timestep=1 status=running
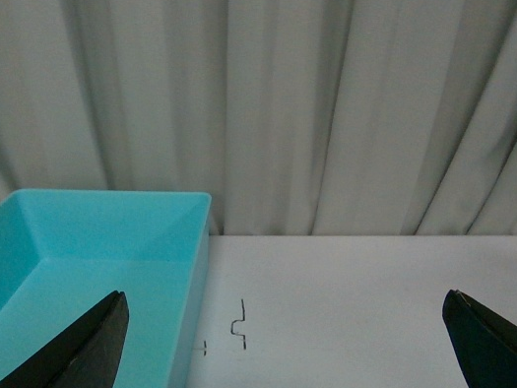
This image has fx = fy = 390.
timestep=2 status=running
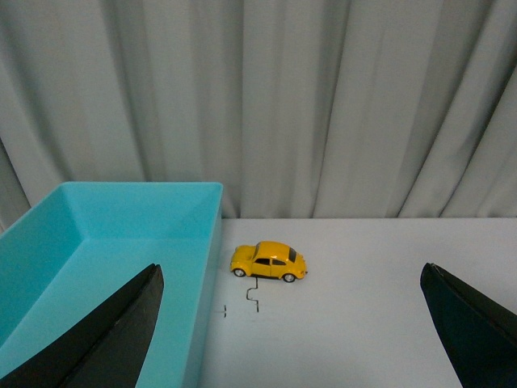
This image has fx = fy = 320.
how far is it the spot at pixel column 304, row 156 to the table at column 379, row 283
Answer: 8.5 in
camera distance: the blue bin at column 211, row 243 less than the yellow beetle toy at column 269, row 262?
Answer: yes
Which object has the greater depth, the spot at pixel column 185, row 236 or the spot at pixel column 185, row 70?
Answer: the spot at pixel column 185, row 236
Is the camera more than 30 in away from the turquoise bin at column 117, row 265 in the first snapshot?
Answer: no
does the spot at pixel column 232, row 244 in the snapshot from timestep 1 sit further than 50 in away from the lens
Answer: no
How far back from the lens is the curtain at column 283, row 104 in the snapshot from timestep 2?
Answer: 17.7 in
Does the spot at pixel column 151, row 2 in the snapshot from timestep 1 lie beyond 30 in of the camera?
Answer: no
